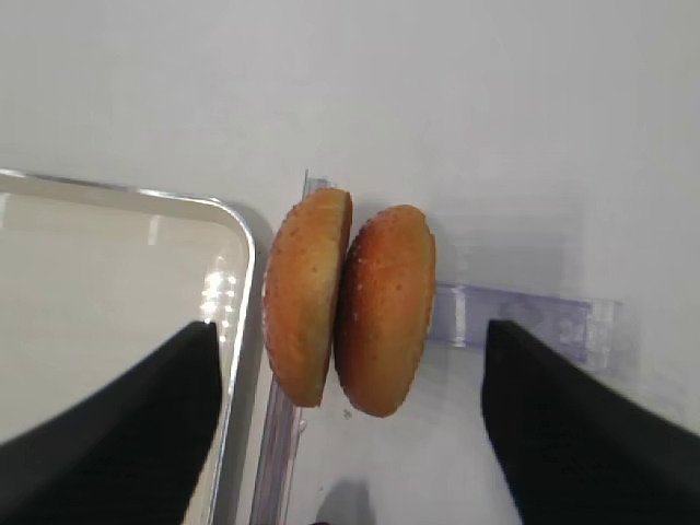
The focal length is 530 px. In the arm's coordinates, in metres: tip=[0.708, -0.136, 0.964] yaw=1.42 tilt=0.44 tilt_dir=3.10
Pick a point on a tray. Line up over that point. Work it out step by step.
Tray: pixel (111, 267)
Spot straight below the gripper: (360, 322)
Offset right in the picture ~ -0.144 m
Offset up in the picture ~ 0.022 m
Picture right, in the arm's axes = (cos(yaw), sin(yaw)) = (cos(1.42), sin(1.42)) = (0.150, 0.989)
Picture up, in the arm's axes = (-sin(yaw), cos(yaw)) = (-0.989, 0.150)
Move = offset right * picture right + offset up * picture up = -0.144 * (0.150, 0.989) + 0.022 * (-0.989, 0.150) = (-0.043, -0.139) m
Target = tip + move = (0.708, -0.136) + (-0.043, -0.139) = (0.665, -0.275) m
Distance to move = sqrt((-0.043)**2 + (-0.139)**2) = 0.145 m
Lined up before moving (within 0.02 m)? 0.145 >= 0.02, so no
